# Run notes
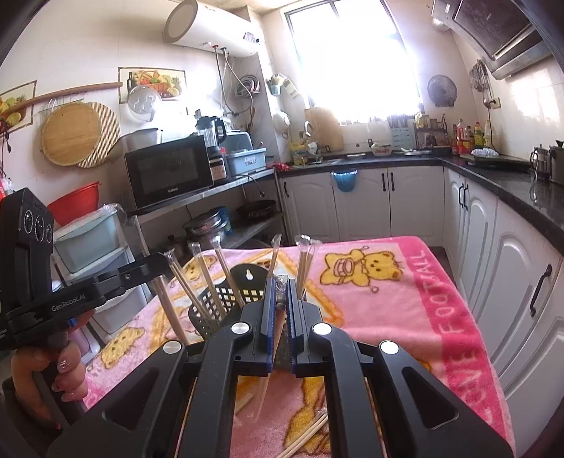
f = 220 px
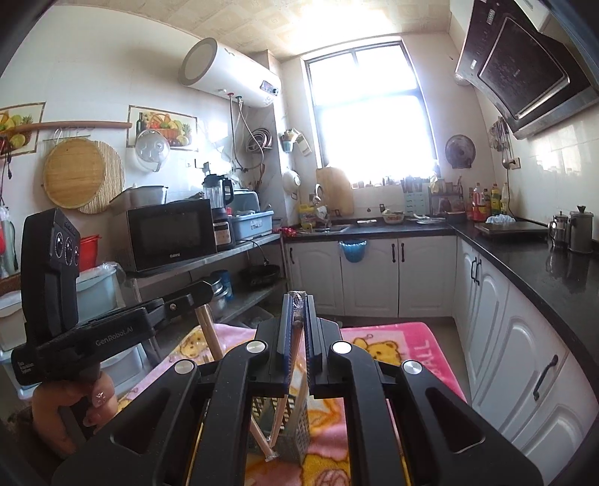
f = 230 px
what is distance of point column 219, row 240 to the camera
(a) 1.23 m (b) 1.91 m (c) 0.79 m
a
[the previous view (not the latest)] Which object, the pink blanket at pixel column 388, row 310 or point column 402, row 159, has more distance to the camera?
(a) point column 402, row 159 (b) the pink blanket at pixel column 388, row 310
a
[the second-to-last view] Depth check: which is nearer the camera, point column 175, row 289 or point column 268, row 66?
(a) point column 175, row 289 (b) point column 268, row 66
a
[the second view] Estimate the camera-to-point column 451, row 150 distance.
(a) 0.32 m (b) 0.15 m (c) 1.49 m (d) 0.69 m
c
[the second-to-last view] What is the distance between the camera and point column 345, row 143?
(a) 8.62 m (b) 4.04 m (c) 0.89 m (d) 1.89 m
d
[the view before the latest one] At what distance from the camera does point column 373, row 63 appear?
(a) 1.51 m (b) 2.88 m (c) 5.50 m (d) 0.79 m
a
